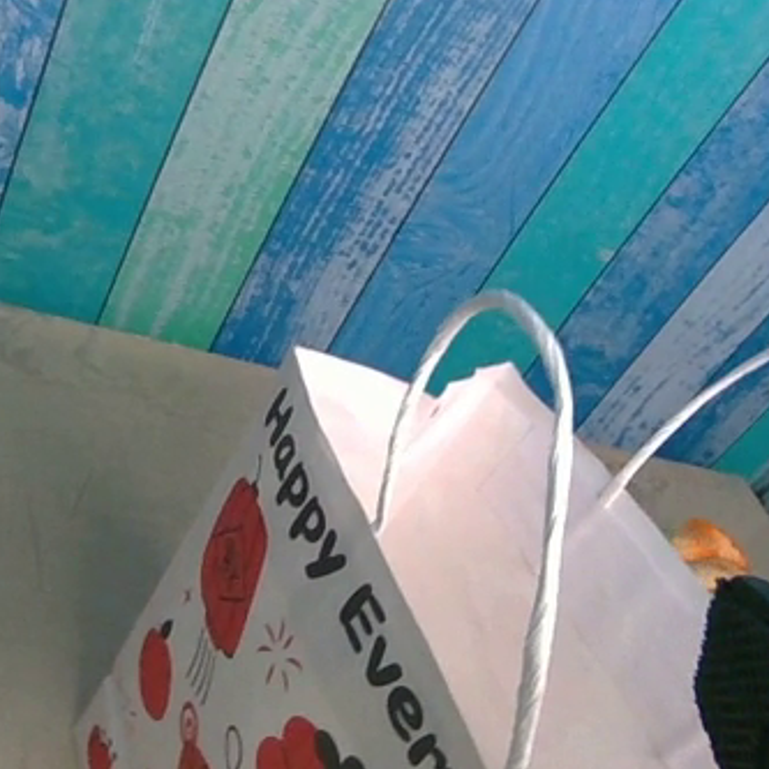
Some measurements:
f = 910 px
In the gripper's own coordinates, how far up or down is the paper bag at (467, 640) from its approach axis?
The gripper's vertical error to the paper bag at (467, 640), expressed in its own frame, is 21.0 centimeters down.
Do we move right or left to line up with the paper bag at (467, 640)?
The paper bag at (467, 640) is positioned to the gripper's right.
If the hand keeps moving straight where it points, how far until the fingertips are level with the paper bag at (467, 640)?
Only counting the approach direction, the paper bag at (467, 640) is forward of the fingertip plane by 19.6 centimeters.
